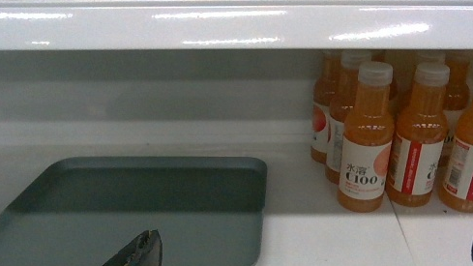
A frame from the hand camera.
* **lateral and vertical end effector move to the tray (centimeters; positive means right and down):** [-8.6, +25.7]
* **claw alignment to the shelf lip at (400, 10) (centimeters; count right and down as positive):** [+7.1, -2.3]
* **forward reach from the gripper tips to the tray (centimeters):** 26.9
